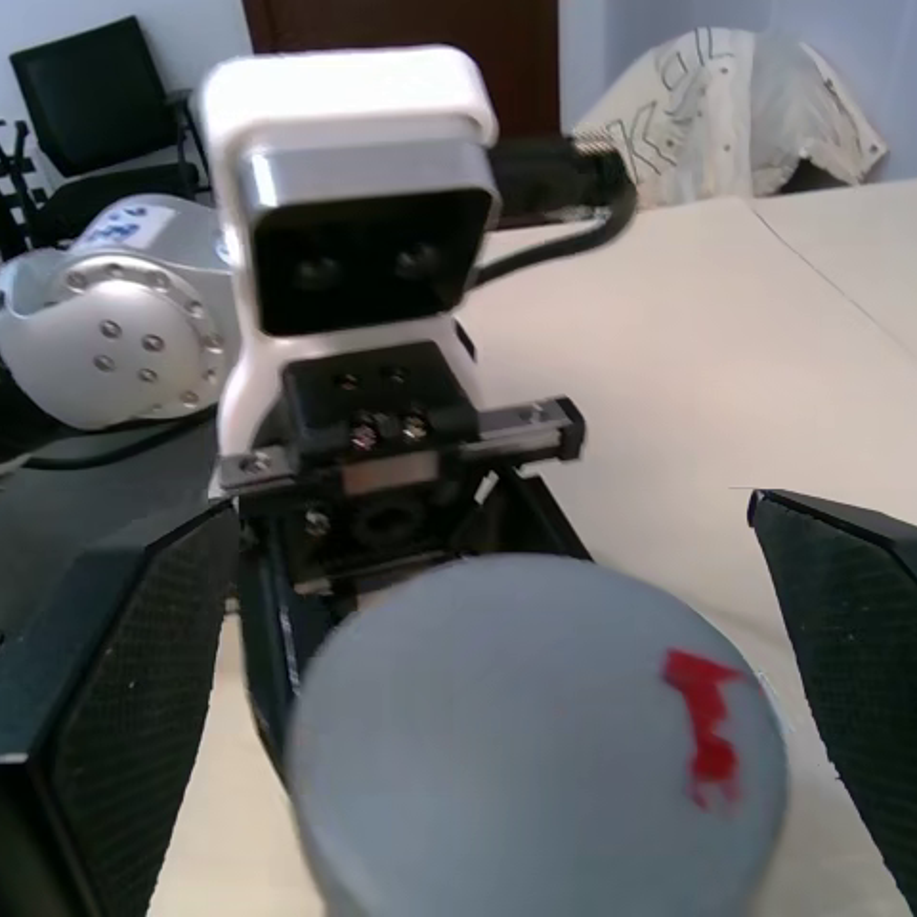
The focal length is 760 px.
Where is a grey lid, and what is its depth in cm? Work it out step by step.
Pixel: (539, 734)
Edge pixels: (289, 736), (782, 736)
Span in the image = 782 - 289 = 493 px
Actual span ≈ 4.8 cm
Depth = focal length × actual span / span in the image = 760 × 4.8 / 493 = 7.4 cm
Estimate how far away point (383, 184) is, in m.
0.114
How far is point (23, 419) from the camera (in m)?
0.231
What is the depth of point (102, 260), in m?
0.203
